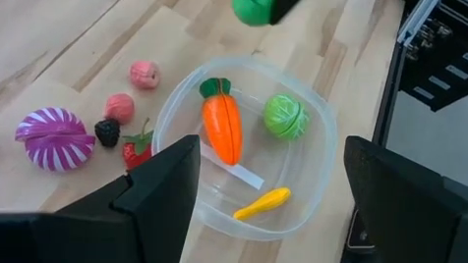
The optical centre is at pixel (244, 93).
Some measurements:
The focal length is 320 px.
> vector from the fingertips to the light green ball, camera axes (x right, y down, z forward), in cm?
(3.3, 0.5, 22.2)
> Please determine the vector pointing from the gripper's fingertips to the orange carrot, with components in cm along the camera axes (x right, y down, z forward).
(-3.2, 1.4, 20.2)
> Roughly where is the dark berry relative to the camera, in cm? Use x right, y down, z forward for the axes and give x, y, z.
(-12.9, 3.6, 30.1)
